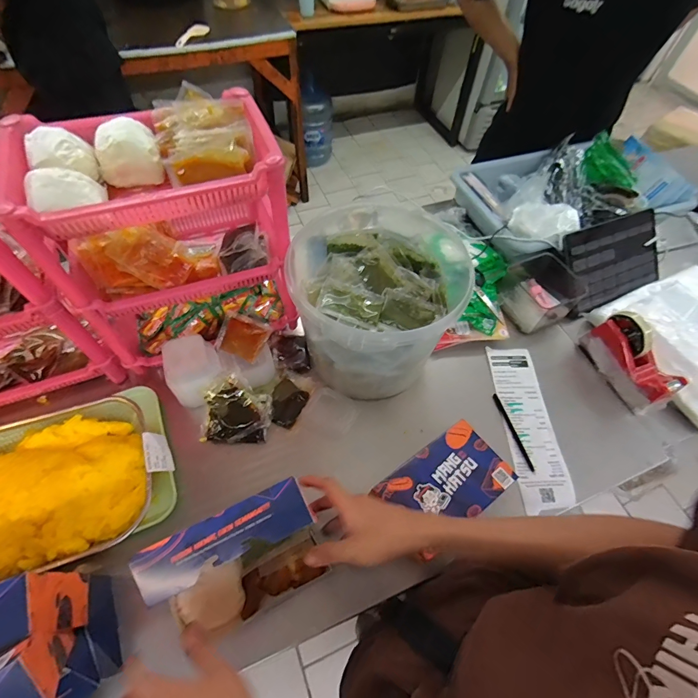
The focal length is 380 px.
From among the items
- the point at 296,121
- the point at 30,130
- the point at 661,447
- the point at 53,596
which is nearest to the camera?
the point at 53,596

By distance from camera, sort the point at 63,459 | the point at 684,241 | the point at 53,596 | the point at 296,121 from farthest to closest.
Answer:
the point at 296,121, the point at 684,241, the point at 63,459, the point at 53,596

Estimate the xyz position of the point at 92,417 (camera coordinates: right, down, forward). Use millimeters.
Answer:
(-385, 103, 573)

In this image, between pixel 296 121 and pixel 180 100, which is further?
pixel 296 121

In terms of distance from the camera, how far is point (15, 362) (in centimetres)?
62.5

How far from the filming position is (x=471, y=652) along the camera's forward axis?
0.935ft

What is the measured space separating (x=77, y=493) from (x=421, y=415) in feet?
1.71

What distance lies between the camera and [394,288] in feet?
2.02

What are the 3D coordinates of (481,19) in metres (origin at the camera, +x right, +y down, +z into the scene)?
(0.356, -0.885, 1.027)

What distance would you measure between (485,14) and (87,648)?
149.4cm

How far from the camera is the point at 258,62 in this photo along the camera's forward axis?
1795mm

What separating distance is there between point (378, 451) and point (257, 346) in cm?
26.3

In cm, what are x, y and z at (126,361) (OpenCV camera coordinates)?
(-35.0, 2.0, 60.0)

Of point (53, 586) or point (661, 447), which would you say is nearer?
point (53, 586)

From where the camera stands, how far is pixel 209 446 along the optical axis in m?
0.59

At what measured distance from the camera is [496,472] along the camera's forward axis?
1.767 feet

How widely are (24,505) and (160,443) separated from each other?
6.46 inches

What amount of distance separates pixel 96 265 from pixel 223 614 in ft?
1.57

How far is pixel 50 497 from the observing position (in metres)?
0.48

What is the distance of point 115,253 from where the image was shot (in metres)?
0.53

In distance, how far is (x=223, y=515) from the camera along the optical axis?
1.301ft

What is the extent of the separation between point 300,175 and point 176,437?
2.01 m

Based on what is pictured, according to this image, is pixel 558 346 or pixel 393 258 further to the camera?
pixel 558 346
